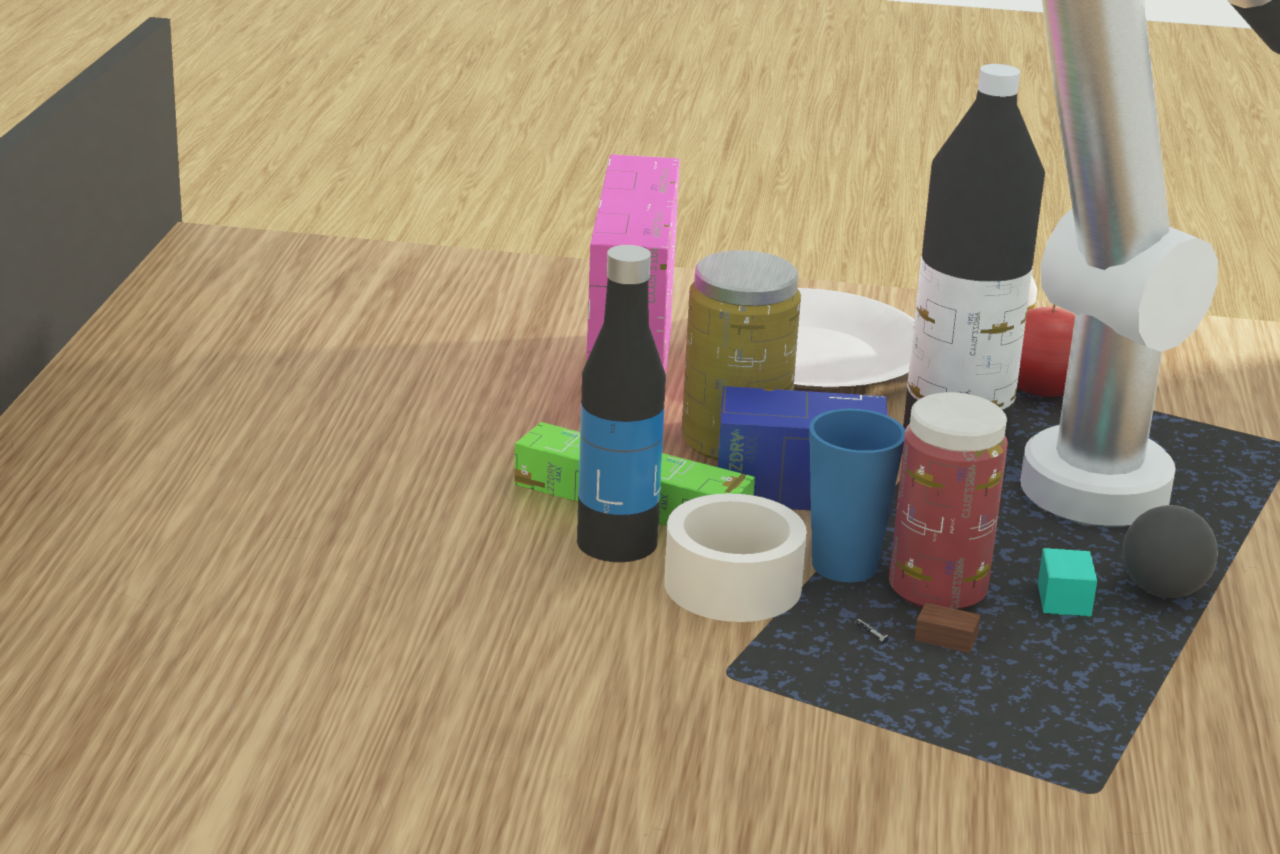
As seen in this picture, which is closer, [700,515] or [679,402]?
[700,515]

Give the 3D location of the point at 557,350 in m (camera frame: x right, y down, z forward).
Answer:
(-0.073, -0.067, 1.884)

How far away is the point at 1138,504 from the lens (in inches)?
64.11

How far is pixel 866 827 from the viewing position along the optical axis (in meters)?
1.293

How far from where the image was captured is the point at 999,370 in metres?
1.701

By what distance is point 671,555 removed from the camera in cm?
150.7

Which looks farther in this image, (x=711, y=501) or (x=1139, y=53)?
(x=711, y=501)

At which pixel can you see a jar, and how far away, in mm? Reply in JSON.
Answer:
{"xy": [737, 336], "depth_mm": 1652}

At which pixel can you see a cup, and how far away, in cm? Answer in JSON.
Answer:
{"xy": [852, 490], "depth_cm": 150.7}

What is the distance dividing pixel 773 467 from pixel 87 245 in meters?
0.667

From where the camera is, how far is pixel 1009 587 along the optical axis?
155.2 centimetres

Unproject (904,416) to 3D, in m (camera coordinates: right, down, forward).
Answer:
(0.218, -0.009, 1.765)

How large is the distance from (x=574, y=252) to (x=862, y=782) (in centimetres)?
304.5

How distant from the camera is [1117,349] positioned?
1594 mm

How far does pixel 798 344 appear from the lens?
6.254 feet

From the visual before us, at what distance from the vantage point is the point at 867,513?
4.982ft

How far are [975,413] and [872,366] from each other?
0.396 m

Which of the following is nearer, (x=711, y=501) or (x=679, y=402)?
(x=711, y=501)

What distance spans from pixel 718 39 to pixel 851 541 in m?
4.290
